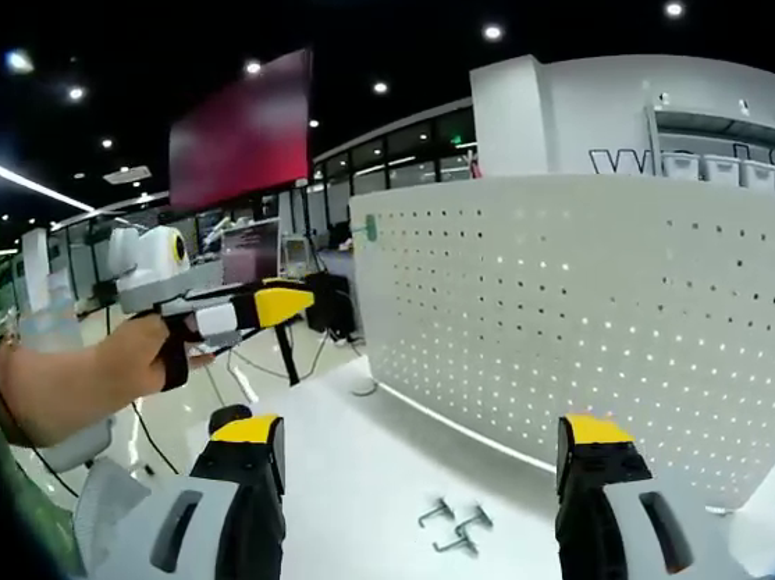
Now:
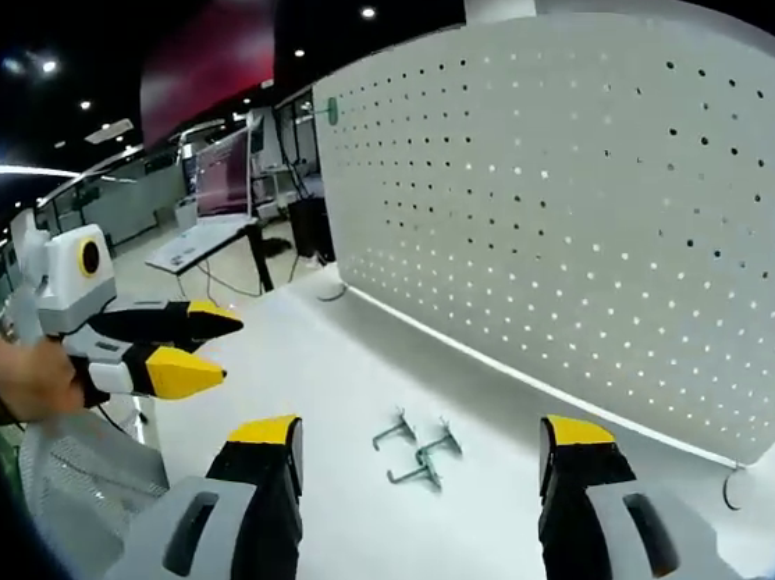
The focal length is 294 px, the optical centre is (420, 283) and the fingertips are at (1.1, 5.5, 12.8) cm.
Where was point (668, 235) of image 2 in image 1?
[662, 333]
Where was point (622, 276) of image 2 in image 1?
[625, 367]
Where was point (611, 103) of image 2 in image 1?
[615, 237]
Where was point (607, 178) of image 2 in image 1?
[612, 289]
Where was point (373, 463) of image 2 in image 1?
[419, 537]
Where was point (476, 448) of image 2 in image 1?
[505, 520]
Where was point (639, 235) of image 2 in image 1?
[638, 335]
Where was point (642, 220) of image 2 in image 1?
[641, 321]
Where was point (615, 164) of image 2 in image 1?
[618, 278]
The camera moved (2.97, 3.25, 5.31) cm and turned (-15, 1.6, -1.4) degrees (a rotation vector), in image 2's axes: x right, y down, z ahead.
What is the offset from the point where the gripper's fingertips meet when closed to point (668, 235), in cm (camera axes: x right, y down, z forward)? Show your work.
Same point in image 1: (662, 333)
Lens distortion: too large to triangulate
Depth ≈ 15.7 cm
Right of the camera ≈ 18.2 cm
Down from the camera ≈ -3.5 cm
From the fingertips = (right, down, depth) − fingertips = (18.2, -3.5, 15.7) − (1.1, 5.5, 12.8) = (17.1, -9.0, 2.9) cm
Would closing now pinch that exact spot? no
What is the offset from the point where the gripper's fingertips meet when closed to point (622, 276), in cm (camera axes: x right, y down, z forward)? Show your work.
Same point in image 1: (625, 367)
Lens distortion: too large to triangulate
Depth ≈ 19.6 cm
Right of the camera ≈ 16.2 cm
Down from the camera ≈ -0.6 cm
From the fingertips = (right, down, depth) − fingertips = (16.2, -0.6, 19.6) − (1.1, 5.5, 12.8) = (15.1, -6.1, 6.8) cm
Would closing now pinch that exact spot? no
